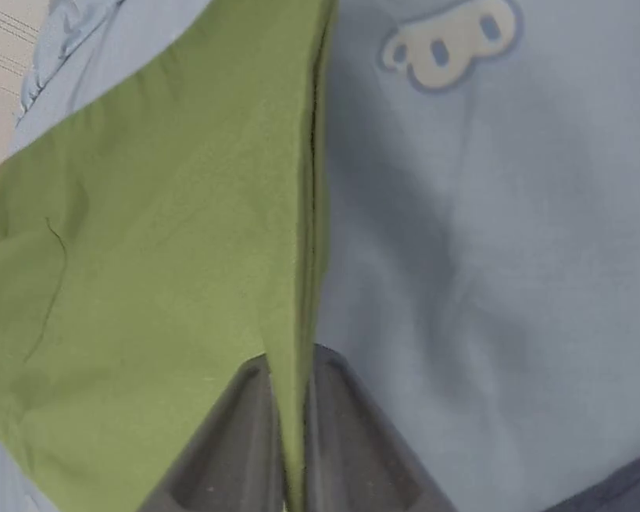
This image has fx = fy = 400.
Along the camera's viewing axis, the spot at (342,230) is 5.6 in out.
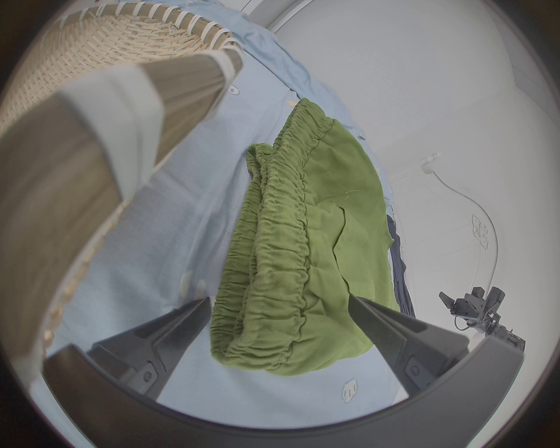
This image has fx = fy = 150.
Along the camera's viewing axis, the spot at (227,129) is 5.0 in out.
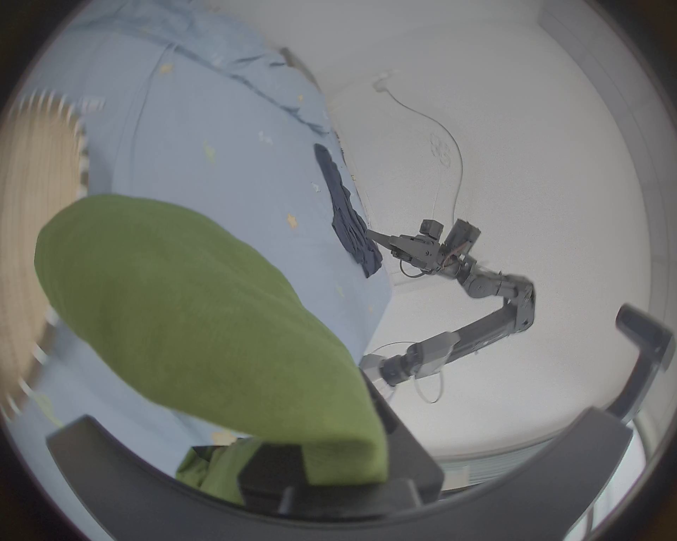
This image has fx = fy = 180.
Along the camera's viewing axis, the spot at (461,181) is 32.7 in out.
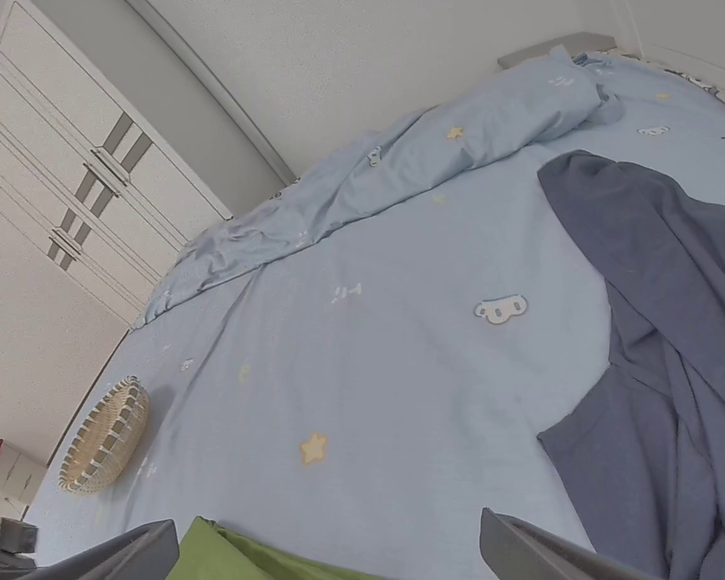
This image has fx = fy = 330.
Along the camera's viewing axis, the spot at (505,308) is 12.6 in out.
